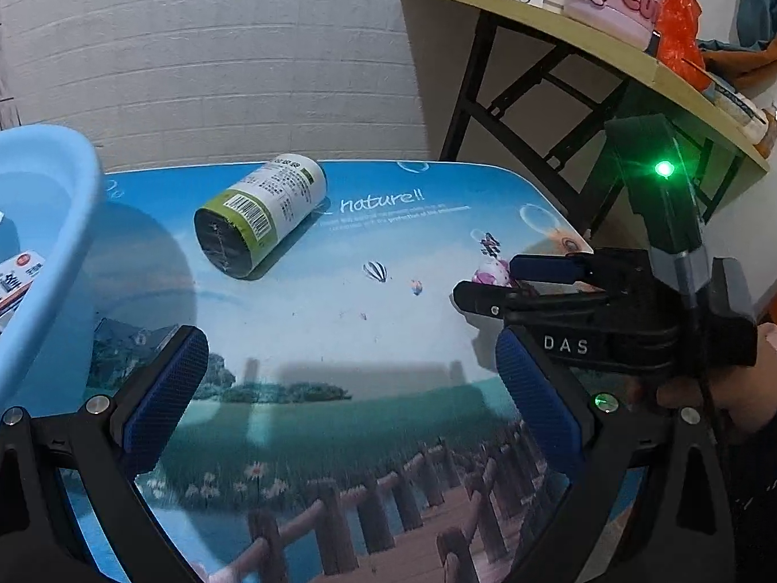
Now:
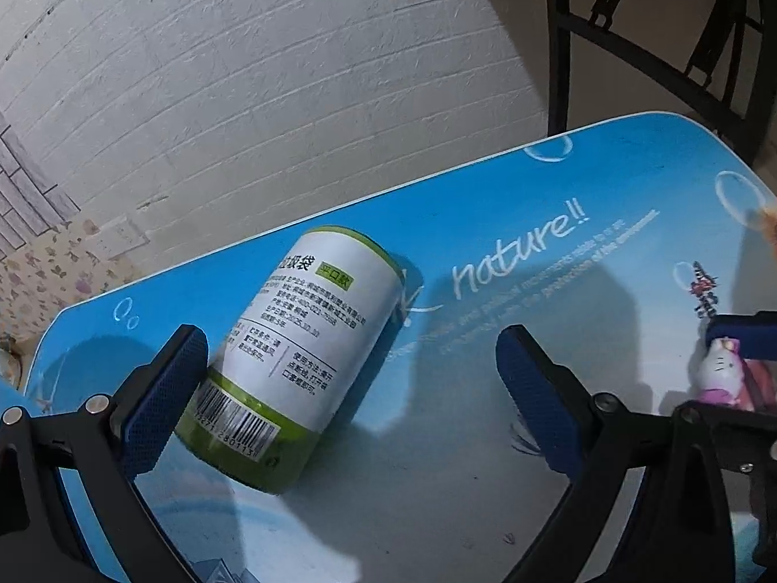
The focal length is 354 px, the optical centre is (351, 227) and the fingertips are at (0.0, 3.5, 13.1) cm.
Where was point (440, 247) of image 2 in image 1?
[337, 189]
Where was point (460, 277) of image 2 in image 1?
[344, 204]
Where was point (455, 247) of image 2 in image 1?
[344, 192]
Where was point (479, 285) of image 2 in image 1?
[355, 209]
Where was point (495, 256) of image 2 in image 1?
[366, 200]
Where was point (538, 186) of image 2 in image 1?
[400, 179]
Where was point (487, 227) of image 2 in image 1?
[364, 189]
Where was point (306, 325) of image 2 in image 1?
[293, 189]
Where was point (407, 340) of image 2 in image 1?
[314, 222]
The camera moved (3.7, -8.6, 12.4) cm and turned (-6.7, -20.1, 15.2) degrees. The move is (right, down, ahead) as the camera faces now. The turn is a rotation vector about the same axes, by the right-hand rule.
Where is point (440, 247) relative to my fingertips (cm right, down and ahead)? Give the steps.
Match in image 1: (337, 189)
Lens distortion: small
Without the rotation = (337, 189) rotated by (6.7, 20.1, -15.2) degrees = (448, 132)
Disparity in y = 132 − 247 = -115 px
Pixels from centre = 132 − 227 = -95 px
Depth = (focal length × move down − pixels from centre × move ahead) / disparity = (354 × (-8.6) − (-95) × 12.4) / (-115) = (-3044.4 − (-1178)) / (-115) = -1866.4 / (-115) = 16.2 cm
Right of the camera = (x − centre x) × depth / focal length = (440 − 351) × 16.2 / 354 = 4.1 cm
Down from the camera = (y − centre y) × depth / focal length = (247 − 227) × 16.2 / 354 = 0.9 cm
Offset = (right, down, depth) − fingertips = (4.1, 0.9, 16.2) − (0.0, 3.5, 13.1) = (4.1, -2.6, 3.1) cm
If I closed now, would that point be between the fingertips? no
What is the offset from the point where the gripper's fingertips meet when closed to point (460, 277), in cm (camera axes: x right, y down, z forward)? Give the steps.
Match in image 1: (344, 204)
Lens distortion: small
Without the rotation = (344, 204) rotated by (6.7, 20.1, -15.2) degrees = (460, 145)
Disparity in y = 145 − 277 = -132 px
Pixels from centre = 145 − 227 = -82 px
Depth = (focal length × move down − pixels from centre × move ahead) / disparity = (354 × (-8.6) − (-82) × 12.4) / (-132) = (-3044.4 − (-1016.8)) / (-132) = -2027.6 / (-132) = 15.4 cm
Right of the camera ≈ 4.9 cm
Down from the camera ≈ 2.3 cm
Offset = (right, down, depth) − fingertips = (4.9, 2.3, 15.4) − (0.0, 3.5, 13.1) = (4.9, -1.2, 2.3) cm
If I closed now, would that point be between the fingertips? no
